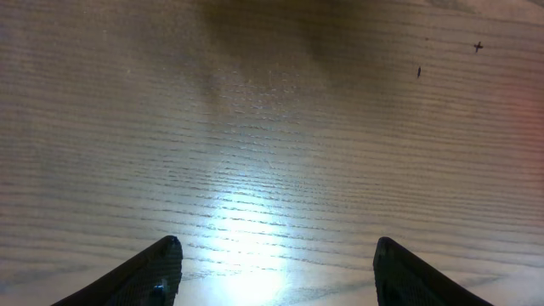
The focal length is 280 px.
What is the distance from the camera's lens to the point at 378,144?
17.5 cm

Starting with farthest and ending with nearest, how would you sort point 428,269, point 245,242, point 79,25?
point 245,242 > point 79,25 > point 428,269

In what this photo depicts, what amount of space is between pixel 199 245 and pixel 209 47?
4.86 inches

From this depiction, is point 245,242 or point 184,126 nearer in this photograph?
point 184,126

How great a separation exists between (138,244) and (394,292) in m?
0.158

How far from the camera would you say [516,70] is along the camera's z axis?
0.170 m

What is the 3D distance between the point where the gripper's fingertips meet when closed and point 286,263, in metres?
0.106

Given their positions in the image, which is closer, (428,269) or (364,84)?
(428,269)

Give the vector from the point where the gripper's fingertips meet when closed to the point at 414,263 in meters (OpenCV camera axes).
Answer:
(0.038, -0.005, -0.023)

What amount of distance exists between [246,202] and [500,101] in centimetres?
17.5

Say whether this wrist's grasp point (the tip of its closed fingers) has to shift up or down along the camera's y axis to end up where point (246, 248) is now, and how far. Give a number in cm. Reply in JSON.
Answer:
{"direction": "down", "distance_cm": 3.0}

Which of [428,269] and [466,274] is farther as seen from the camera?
[466,274]

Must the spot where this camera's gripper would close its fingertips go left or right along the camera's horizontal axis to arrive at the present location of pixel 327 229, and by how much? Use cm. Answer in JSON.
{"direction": "right", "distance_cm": 3.7}

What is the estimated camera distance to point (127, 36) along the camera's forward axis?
14.4 cm

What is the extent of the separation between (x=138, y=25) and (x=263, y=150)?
0.095 metres

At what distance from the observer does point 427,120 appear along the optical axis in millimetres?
173

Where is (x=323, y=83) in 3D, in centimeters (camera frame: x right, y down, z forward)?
(2.9, -4.1, 16.1)

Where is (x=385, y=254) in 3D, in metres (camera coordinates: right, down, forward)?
(0.035, 0.032, 0.086)

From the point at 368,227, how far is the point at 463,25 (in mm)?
137

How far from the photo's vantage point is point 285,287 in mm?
198

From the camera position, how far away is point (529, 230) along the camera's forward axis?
0.673 ft

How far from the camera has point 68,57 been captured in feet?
0.473

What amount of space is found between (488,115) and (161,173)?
0.209 meters

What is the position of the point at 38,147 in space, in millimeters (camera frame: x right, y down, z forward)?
(-134, -4, 155)

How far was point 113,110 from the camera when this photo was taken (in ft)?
0.504

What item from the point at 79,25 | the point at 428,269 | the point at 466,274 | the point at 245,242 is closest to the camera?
the point at 428,269

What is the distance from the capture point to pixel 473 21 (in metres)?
0.159
